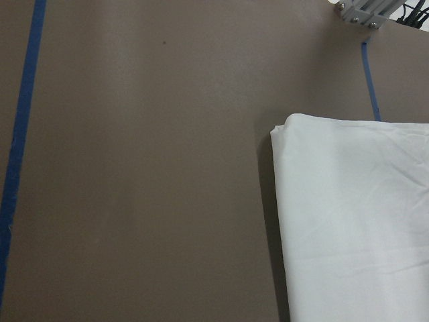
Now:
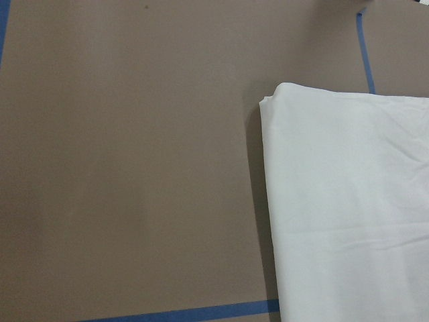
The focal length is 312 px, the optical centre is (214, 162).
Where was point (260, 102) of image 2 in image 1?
[271, 132]
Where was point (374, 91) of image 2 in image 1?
[379, 118]
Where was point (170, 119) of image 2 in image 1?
[187, 149]
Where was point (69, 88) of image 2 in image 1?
[94, 122]
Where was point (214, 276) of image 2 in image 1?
[230, 301]
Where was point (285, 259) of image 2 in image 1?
[297, 284]
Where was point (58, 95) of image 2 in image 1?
[84, 128]
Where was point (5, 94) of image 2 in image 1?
[35, 128]
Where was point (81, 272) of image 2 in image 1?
[105, 297]
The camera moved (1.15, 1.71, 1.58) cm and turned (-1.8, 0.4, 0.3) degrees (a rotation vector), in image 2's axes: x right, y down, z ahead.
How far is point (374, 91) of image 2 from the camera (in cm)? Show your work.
Same point in image 1: (379, 118)
Lens distortion: small
Corrected for the turn = (379, 118) rotated by (1.8, -0.4, -0.3) degrees = (377, 107)
Disparity in y = 107 - 91 = 16 px
Pixels from centre = 107 - 162 = -55 px
Depth = (focal length * move down - pixels from centre * move ahead) / disparity = (312 * 1.71 - (-55) * 1.58) / 16 = (533.52 - (-86.9)) / 16 = 620.42 / 16 = 38.8 cm
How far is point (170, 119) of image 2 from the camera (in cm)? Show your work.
Same point in image 1: (187, 149)
Lens distortion: small
Corrected for the turn = (187, 149) rotated by (1.8, -0.4, -0.3) degrees = (185, 139)
Disparity in y = 139 - 119 = 20 px
Pixels from centre = 139 - 162 = -23 px
Depth = (focal length * move down - pixels from centre * move ahead) / disparity = (312 * 1.71 - (-23) * 1.58) / 20 = (533.52 - (-36.34)) / 20 = 569.86 / 20 = 28.5 cm
